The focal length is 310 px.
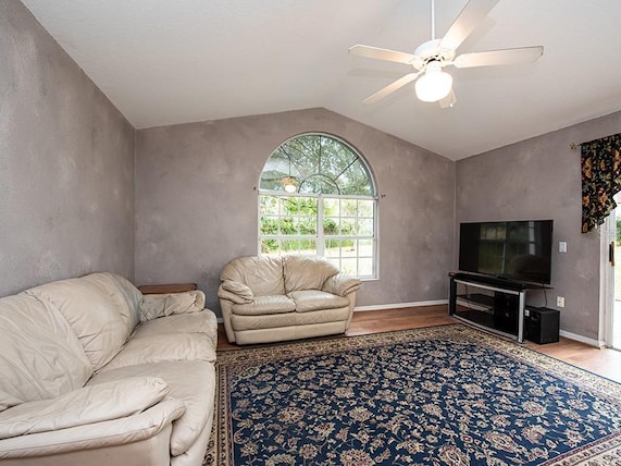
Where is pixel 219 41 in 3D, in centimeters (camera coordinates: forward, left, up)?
(241, 71, 149)

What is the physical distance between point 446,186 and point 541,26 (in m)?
3.07

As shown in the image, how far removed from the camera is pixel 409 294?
5.07 m

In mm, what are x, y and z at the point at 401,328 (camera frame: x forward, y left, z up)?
(3899, -1162, -1210)

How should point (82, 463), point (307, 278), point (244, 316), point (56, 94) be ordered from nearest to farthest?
point (82, 463) → point (56, 94) → point (244, 316) → point (307, 278)

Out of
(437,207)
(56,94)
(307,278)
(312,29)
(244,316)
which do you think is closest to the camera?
(56,94)

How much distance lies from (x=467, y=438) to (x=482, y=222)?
3234 mm

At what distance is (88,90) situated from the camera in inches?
104

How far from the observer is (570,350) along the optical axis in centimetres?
324

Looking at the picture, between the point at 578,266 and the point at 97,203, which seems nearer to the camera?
the point at 97,203

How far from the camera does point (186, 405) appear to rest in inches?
53.8

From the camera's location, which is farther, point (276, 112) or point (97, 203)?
point (276, 112)

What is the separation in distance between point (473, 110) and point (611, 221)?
190 cm

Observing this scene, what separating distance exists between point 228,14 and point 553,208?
13.4ft

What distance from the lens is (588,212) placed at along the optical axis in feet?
11.0

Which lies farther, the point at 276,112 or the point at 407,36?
the point at 276,112

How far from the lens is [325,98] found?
4.22 metres

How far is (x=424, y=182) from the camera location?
16.8 feet

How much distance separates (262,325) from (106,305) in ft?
5.12

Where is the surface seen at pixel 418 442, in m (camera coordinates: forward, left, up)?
(1.81, -0.64, -1.24)

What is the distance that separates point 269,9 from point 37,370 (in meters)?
2.46

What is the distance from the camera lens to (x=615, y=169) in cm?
311

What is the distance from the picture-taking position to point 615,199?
3170 millimetres
